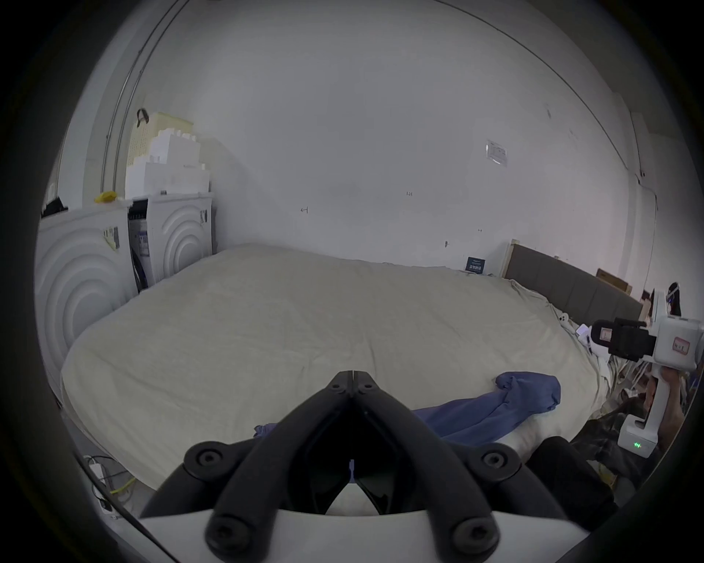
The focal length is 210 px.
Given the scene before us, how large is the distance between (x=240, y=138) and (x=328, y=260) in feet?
3.325

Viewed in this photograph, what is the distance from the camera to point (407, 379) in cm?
40.6

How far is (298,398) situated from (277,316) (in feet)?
0.898

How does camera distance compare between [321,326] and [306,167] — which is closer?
[321,326]

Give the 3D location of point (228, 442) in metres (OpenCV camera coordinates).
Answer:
(-0.184, 0.238, 0.212)

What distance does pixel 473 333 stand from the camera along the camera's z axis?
0.604 metres

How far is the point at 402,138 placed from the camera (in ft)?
3.611

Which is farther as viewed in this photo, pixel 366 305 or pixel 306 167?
pixel 306 167

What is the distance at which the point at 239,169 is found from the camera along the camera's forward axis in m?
1.093

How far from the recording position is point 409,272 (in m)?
1.149

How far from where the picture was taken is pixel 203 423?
22.2 cm

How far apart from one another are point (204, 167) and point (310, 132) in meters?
0.702

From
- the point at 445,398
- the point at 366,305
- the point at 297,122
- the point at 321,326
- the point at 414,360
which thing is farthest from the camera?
the point at 297,122

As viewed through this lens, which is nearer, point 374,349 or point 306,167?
point 374,349

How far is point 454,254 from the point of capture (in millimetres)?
1403

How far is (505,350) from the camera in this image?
52.2 cm

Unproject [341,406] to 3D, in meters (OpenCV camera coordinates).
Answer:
(-0.005, 0.052, 0.078)

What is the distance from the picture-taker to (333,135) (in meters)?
1.070

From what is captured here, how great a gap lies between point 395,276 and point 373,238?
392mm

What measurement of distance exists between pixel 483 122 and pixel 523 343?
1.545 m

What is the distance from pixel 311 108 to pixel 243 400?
146.7cm

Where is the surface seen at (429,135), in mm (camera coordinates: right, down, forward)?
(507, -973, 1094)

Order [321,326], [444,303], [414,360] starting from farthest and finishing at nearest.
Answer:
[444,303]
[321,326]
[414,360]
